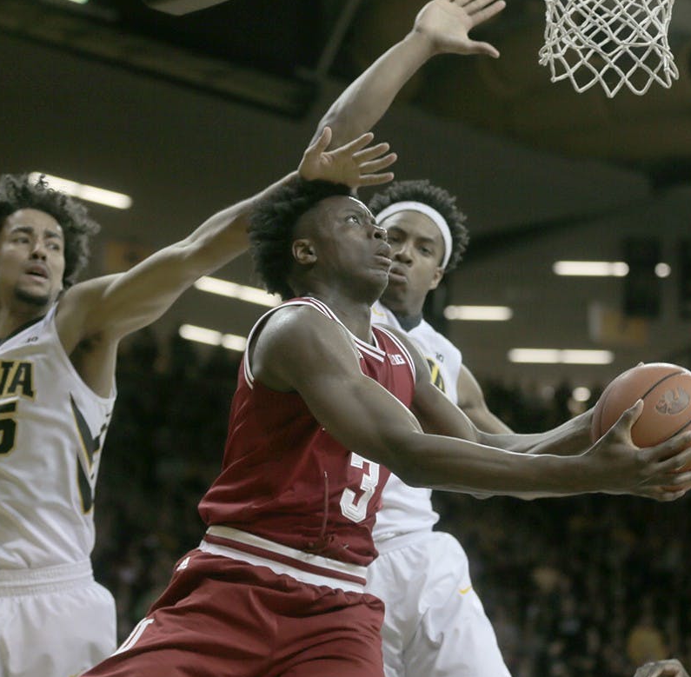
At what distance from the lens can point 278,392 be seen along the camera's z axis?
126 inches

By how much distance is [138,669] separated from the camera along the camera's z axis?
2952mm

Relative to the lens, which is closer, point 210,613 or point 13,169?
point 210,613

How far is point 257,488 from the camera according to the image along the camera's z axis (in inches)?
127

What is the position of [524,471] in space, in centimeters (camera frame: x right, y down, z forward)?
(39, 29, 274)

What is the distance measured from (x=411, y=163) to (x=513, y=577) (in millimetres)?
5665

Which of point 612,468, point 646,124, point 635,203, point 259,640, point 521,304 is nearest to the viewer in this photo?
point 612,468

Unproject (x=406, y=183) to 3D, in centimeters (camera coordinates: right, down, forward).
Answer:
(25, -63, 519)

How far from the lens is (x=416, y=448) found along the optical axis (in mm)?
2836

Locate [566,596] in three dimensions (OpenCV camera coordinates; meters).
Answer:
(2.53, 2.96, 14.58)

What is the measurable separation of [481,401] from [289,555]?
1.91 metres

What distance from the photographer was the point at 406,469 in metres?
2.85

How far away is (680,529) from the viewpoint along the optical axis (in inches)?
646

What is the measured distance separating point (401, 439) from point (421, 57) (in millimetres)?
1637

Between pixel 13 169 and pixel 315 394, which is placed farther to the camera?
pixel 13 169

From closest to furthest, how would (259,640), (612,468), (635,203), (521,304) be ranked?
(612,468), (259,640), (635,203), (521,304)

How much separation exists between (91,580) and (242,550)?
4.02ft

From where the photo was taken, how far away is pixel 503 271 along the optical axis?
15.1 m

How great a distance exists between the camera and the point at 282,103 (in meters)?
11.1

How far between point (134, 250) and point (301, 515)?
10692mm

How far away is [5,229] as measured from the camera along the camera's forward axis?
15.2ft

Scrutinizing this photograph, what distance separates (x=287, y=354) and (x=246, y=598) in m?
0.61
